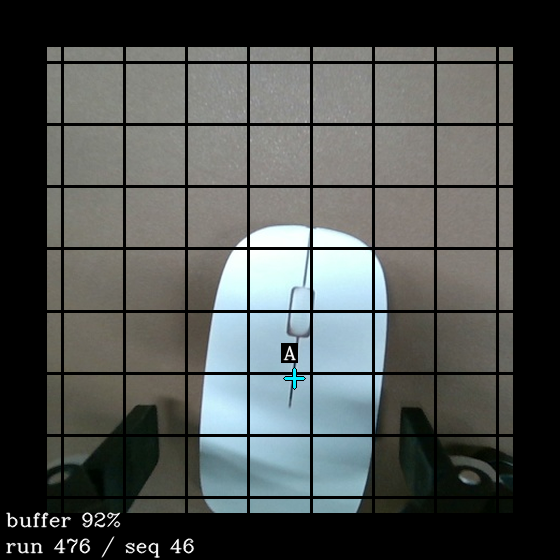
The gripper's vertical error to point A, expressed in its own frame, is 26 mm up.
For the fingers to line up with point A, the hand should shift 7 mm right.
